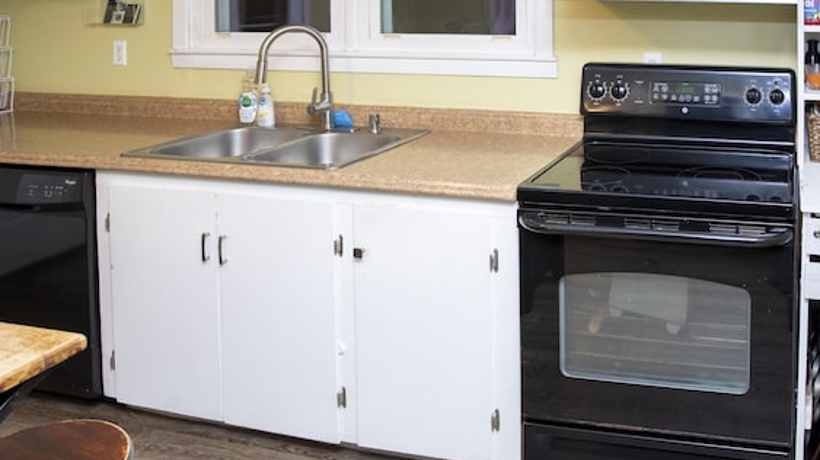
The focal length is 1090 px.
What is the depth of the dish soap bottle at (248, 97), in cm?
379.1
